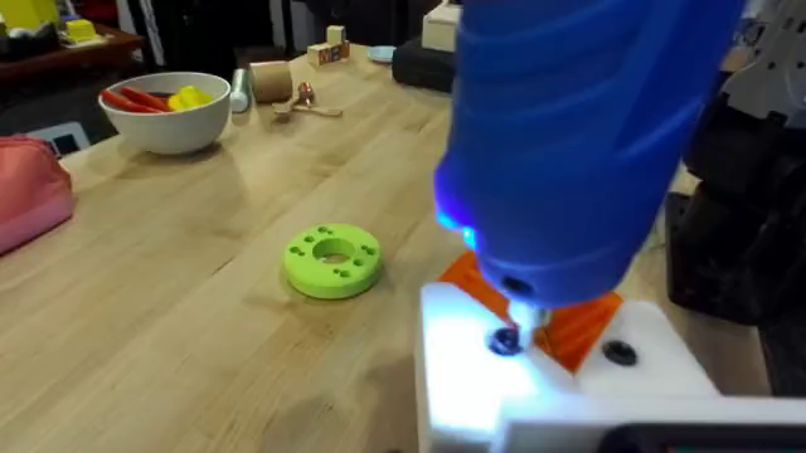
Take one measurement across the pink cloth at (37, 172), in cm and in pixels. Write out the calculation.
Real span ~ 10.0 cm
Opposite edges: (37, 137), (37, 237)
Apparent span = 237 - 137 = 100 px
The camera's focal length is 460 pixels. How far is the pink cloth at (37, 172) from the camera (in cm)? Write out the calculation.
Distance = focal length * real span / apparent span = 460 * 10.0 / 100 = 46.0 cm
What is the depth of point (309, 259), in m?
0.403
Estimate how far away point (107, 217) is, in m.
0.478
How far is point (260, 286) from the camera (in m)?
0.403
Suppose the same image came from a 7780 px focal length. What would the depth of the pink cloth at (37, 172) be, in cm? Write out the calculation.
Distance = focal length * real span / apparent span = 7780 * 10.0 / 100 = 778.0 cm
